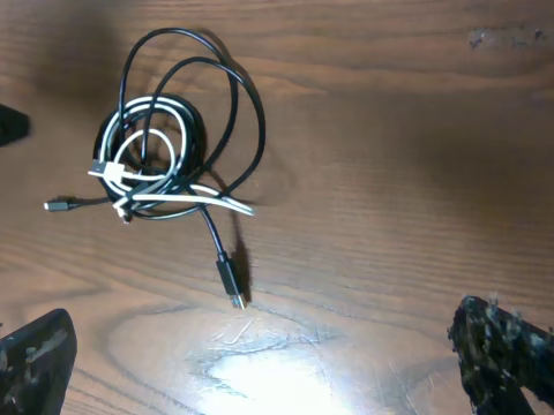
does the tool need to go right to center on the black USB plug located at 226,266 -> Nope.
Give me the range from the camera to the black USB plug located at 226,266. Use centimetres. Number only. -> 27.9
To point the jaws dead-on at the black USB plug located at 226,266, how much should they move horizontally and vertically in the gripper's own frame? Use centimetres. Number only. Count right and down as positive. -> -2.2, 8.6
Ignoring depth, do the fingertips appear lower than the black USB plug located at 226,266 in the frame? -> Yep.
